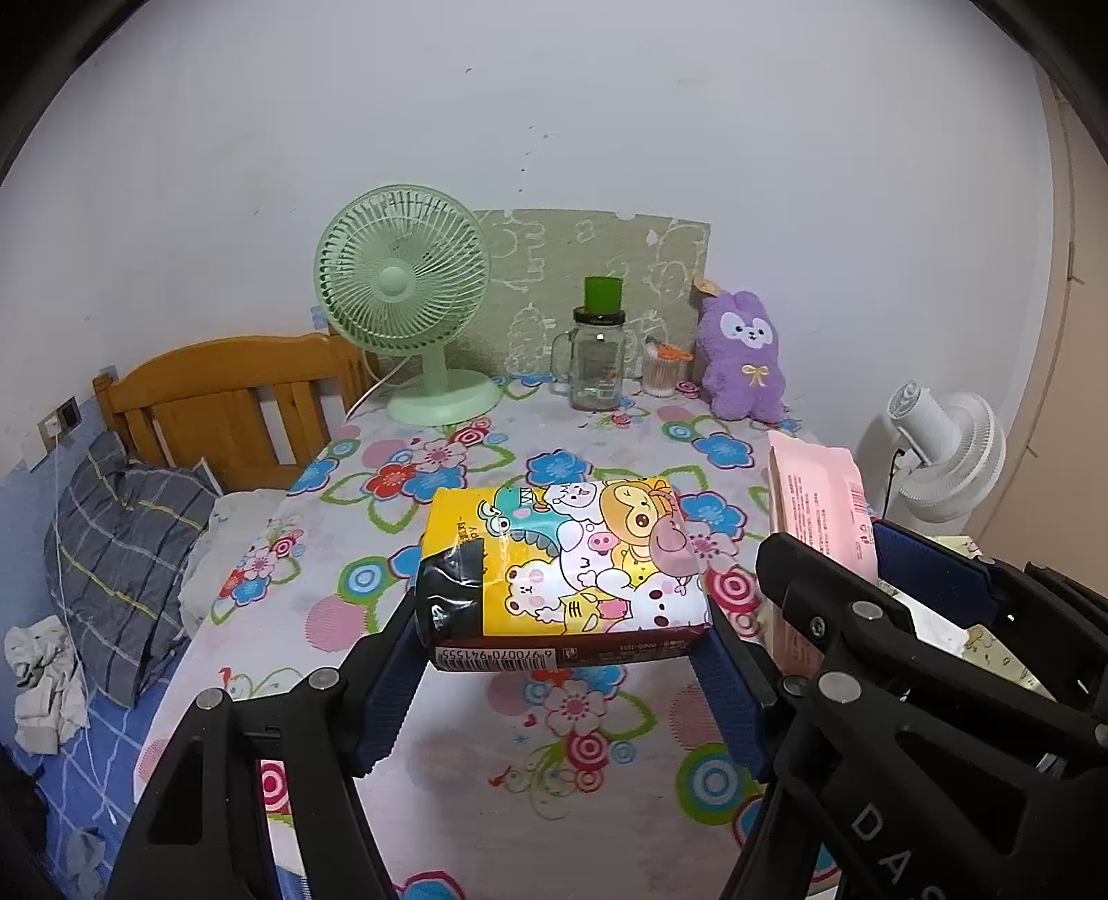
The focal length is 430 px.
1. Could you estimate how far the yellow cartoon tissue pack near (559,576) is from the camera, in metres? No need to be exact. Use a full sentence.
The distance between the lens and the yellow cartoon tissue pack near (559,576) is 0.10m.
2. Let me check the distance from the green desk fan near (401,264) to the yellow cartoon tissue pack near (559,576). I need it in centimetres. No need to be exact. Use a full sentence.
The distance of the green desk fan near (401,264) from the yellow cartoon tissue pack near (559,576) is about 43cm.
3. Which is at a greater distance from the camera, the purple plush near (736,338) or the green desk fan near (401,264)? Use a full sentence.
Between the green desk fan near (401,264) and the purple plush near (736,338), the one that lies farther from the camera is the purple plush.
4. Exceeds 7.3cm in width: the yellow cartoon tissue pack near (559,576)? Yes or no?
No.
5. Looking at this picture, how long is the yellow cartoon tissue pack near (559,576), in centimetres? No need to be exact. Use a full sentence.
Measured along its longest side, the yellow cartoon tissue pack near (559,576) is about 7cm.
